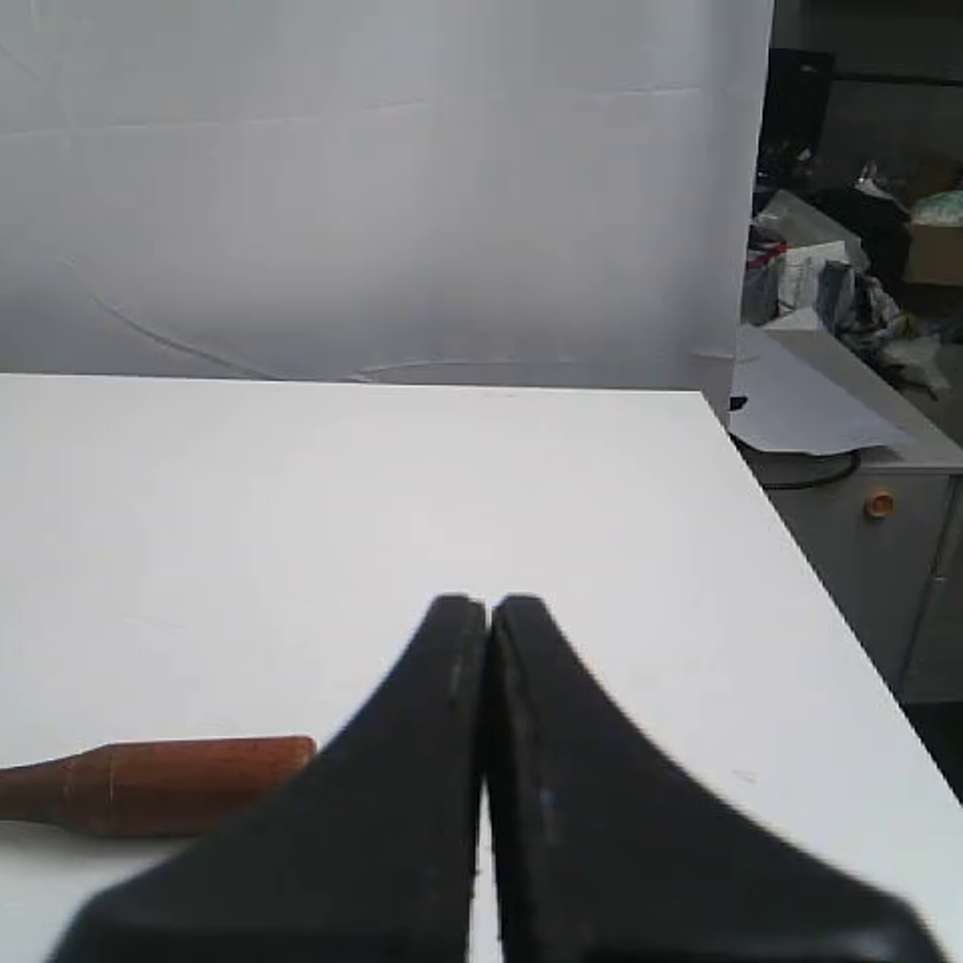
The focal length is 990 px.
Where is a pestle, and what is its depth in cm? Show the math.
Position in the image: (97, 785)
Opposite edges: (92, 750), (96, 834)
Size in the image = sqrt((96 - 92)^2 + (834 - 750)^2) = 84 px
Actual size ≈ 2.8 cm
Distance from the camera = focal length * actual size / size in the image = 990 * 2.8 / 84 = 33.0 cm
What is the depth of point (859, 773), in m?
0.40
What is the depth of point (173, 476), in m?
0.59
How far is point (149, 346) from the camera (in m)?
0.81
